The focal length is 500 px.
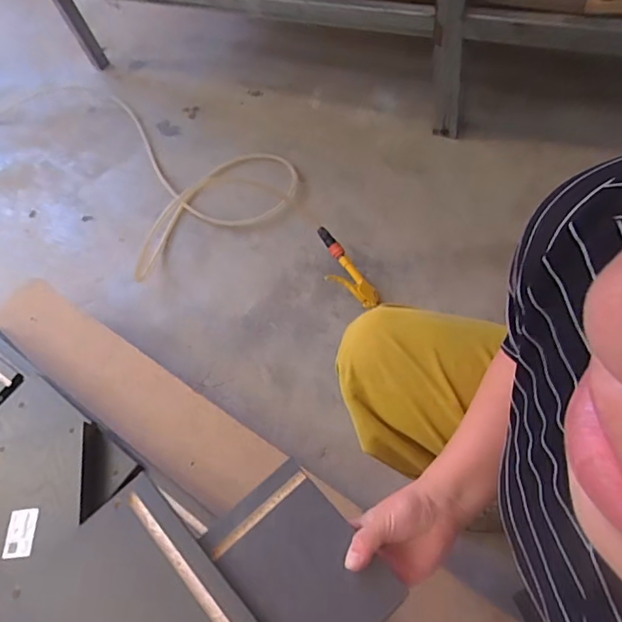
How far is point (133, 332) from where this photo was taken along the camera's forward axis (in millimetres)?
1112

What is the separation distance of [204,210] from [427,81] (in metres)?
0.694

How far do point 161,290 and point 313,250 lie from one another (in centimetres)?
36.4

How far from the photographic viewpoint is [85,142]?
141.8 centimetres

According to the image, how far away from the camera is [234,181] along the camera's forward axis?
1229 millimetres

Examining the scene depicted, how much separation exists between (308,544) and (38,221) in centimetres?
121.5

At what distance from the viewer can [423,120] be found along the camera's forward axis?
129.1 centimetres

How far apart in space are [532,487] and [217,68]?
1563mm

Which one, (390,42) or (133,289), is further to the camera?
(390,42)

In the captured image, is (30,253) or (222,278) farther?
(30,253)

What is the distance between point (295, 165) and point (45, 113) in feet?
2.820

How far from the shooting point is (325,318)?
3.439 ft

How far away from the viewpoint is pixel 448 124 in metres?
1.246

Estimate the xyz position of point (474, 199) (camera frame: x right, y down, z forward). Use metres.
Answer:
(0.368, -0.251, 1.127)

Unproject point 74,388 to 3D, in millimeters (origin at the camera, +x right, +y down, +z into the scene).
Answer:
(-448, 147, 945)

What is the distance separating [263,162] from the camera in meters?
1.304

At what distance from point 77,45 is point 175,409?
1.297 meters

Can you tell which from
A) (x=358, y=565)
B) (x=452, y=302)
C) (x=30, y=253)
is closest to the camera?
(x=358, y=565)

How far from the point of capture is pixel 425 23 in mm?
1030

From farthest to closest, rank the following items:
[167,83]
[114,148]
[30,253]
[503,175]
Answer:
[167,83] > [114,148] > [30,253] > [503,175]

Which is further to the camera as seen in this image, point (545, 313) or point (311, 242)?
point (311, 242)

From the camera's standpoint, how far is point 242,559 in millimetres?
484

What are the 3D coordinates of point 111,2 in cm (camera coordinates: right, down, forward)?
(-56.2, -86.6, 140.5)
